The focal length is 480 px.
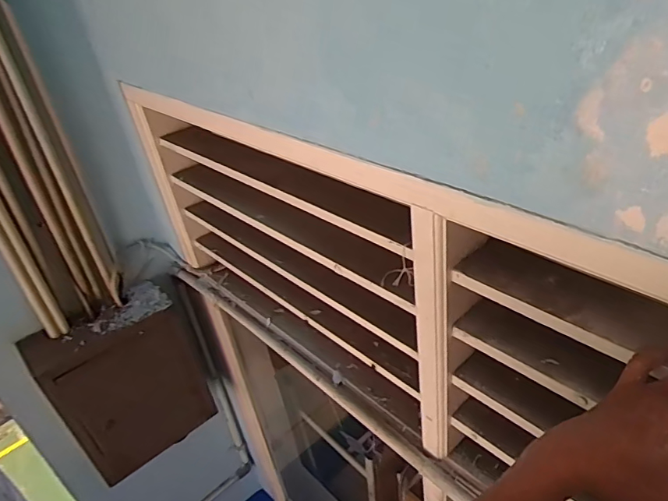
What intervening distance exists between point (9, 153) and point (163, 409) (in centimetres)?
67.1

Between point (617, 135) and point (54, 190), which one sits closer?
point (617, 135)

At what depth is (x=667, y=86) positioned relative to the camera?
10.54 inches

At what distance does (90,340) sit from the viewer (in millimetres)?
1110

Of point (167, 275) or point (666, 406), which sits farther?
point (167, 275)

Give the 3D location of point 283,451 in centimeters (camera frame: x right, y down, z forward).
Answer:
(-18.8, 77.6, 187.1)

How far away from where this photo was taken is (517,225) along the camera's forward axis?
0.405 metres

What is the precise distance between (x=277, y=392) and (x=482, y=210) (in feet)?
4.607

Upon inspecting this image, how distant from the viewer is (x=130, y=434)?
1224 millimetres

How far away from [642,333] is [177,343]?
41.32 inches

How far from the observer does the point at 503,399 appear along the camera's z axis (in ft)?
1.925

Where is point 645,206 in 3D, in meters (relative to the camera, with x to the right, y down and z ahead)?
(0.213, -0.030, 0.307)

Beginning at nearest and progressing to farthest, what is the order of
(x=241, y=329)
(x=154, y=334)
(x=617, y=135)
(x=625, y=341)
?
(x=617, y=135), (x=625, y=341), (x=154, y=334), (x=241, y=329)

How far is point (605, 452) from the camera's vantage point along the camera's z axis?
0.314 metres

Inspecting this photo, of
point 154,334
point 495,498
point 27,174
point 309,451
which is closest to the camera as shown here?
point 495,498

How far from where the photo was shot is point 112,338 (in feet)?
3.665

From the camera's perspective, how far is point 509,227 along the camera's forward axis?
0.410m

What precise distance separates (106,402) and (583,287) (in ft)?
3.548

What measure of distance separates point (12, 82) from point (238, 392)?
1035 millimetres

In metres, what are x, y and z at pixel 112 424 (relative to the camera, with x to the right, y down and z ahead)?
(-0.509, 0.405, 1.173)

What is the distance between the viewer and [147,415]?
123.4 centimetres

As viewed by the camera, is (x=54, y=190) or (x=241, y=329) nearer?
(x=54, y=190)

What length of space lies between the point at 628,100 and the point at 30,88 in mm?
1017
